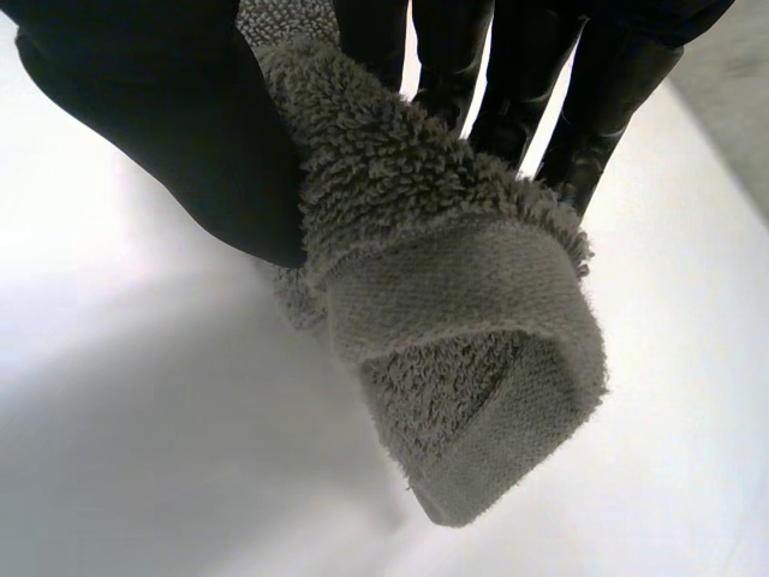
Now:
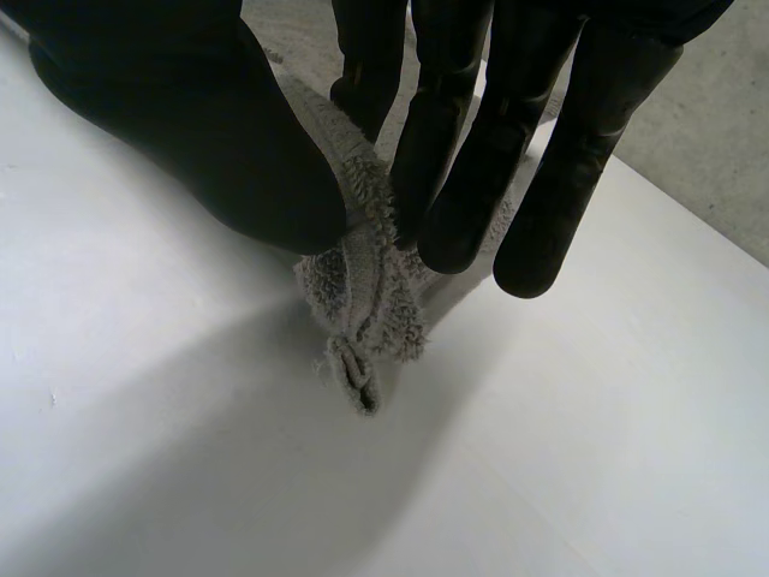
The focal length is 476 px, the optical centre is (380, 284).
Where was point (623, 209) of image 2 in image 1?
[703, 204]
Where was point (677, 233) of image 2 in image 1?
[748, 241]
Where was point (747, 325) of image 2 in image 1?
out of view
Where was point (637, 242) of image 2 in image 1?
[702, 240]
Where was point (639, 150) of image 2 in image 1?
[751, 145]
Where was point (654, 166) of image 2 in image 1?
[759, 165]
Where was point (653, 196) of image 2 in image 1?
[743, 197]
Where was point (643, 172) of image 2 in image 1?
[746, 168]
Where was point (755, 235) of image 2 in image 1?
out of view
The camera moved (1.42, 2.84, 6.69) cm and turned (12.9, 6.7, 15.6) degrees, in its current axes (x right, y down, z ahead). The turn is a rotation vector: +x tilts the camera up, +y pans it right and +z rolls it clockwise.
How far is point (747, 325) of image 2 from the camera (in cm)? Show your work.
Same point in image 1: out of view, so can't triangulate
Depth by eye ≈ 43.5 cm
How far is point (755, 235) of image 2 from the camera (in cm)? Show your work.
Same point in image 1: out of view, so can't triangulate
Depth by eye ≈ 55.1 cm
